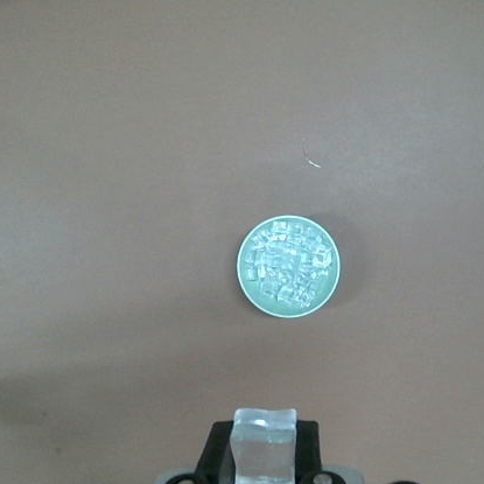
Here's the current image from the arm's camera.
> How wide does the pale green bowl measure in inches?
5.3 in
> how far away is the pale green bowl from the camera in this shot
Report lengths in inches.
23.5 in
